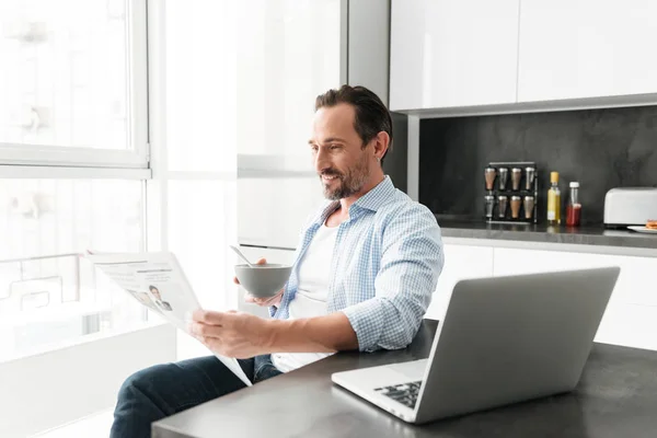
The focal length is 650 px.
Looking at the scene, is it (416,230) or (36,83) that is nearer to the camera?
(416,230)

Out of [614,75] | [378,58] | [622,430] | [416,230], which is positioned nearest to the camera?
[622,430]

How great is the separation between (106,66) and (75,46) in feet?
0.68

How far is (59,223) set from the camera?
9.96 feet

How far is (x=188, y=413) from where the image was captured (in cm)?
86

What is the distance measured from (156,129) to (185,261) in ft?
2.36

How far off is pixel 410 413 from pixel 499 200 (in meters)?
2.65

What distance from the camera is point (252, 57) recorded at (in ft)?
10.7

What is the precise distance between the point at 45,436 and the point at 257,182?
149cm

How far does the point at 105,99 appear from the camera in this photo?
3277mm

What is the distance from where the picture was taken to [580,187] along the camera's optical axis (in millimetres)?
3137

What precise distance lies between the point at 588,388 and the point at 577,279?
0.20 metres

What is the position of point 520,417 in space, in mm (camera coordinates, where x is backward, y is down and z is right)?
(-855, 260, 252)

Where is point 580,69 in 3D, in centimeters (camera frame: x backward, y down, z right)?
(-276, -63, 107)

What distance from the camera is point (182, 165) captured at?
3.48m

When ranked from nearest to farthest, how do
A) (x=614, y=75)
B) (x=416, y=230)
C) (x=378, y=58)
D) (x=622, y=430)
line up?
(x=622, y=430)
(x=416, y=230)
(x=614, y=75)
(x=378, y=58)

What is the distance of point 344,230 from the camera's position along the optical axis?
1.61m

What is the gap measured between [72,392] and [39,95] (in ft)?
4.38

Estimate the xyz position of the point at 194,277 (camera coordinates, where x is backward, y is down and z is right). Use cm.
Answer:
(-357, 32, -73)

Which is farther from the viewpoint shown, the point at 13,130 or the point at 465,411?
the point at 13,130

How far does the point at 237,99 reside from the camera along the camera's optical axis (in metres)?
3.35

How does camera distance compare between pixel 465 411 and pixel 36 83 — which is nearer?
pixel 465 411

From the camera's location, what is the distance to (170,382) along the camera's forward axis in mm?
1401
